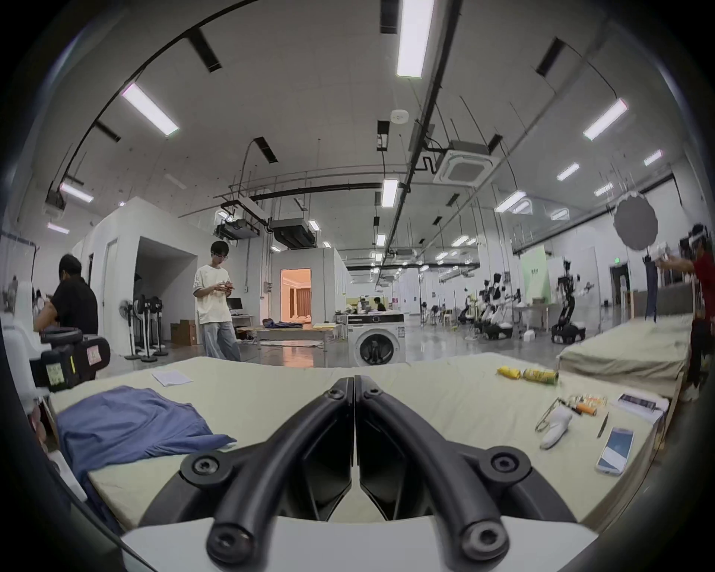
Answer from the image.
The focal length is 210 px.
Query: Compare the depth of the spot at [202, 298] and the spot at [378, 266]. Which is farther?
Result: the spot at [378, 266]
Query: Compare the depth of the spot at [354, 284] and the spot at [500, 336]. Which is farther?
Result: the spot at [354, 284]
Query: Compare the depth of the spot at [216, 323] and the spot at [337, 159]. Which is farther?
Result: the spot at [337, 159]
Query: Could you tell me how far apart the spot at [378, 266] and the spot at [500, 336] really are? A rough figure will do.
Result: 5.5 m
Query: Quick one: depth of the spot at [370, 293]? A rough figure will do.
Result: 8.4 m
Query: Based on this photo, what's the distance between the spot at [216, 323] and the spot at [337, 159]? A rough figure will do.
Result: 5.7 m
